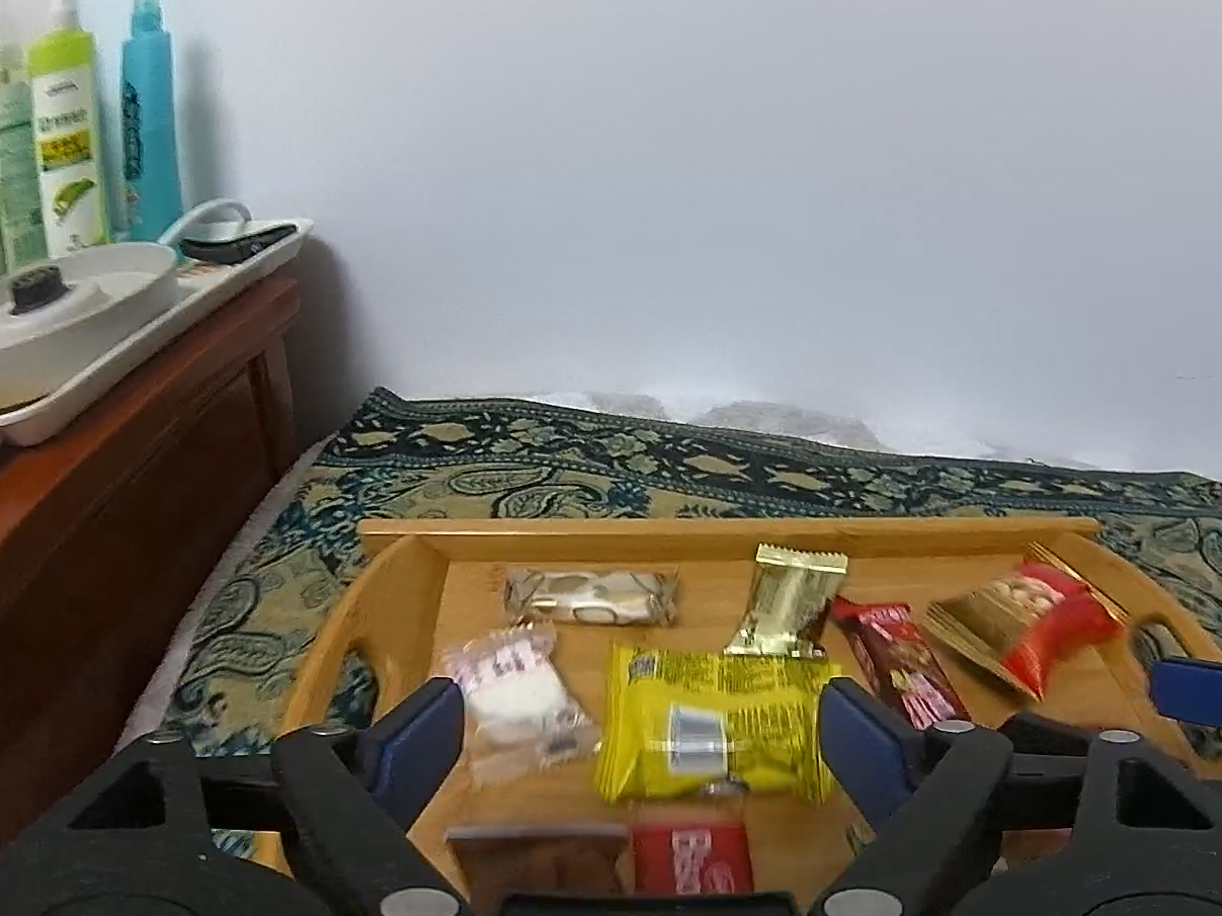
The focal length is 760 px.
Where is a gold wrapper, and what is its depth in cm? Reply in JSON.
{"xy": [787, 603], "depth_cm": 29.9}
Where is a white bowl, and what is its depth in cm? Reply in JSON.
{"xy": [41, 324], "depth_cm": 25.6}
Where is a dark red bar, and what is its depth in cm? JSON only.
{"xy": [897, 674], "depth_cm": 26.8}
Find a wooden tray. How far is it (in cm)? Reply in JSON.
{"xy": [405, 578], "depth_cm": 30.5}
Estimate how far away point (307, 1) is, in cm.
38.6
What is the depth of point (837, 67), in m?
0.411
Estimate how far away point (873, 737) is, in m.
0.115
